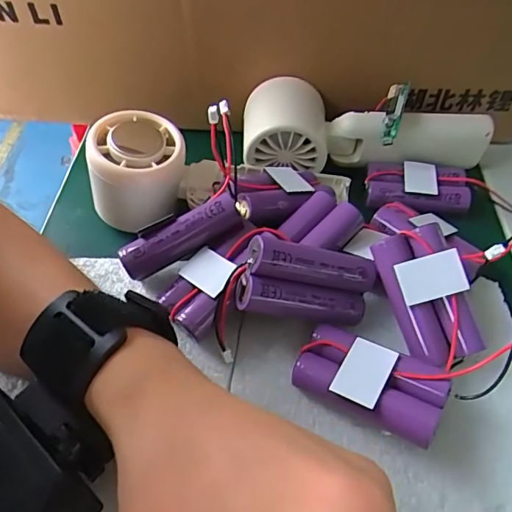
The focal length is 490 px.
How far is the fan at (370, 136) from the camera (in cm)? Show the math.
Endpoints: (243, 119), (493, 136)
Physical size ≈ 16.3 cm
Size in the image = √((493 − 243)² + (136 − 119)²) = 251 px
Depth = focal length × physical size ÷ size in the image = 490 × 16.3 ÷ 251 = 31.8 cm
